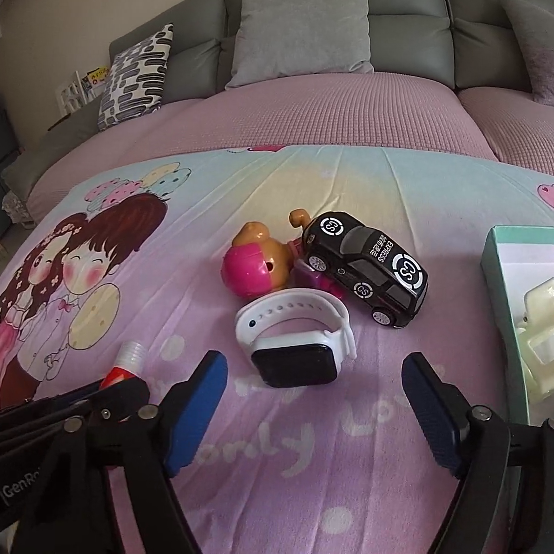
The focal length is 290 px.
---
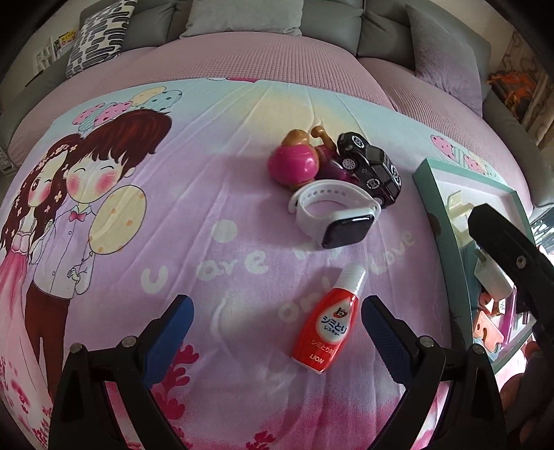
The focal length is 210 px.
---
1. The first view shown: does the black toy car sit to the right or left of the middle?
Right.
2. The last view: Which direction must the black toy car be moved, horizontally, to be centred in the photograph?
Left.
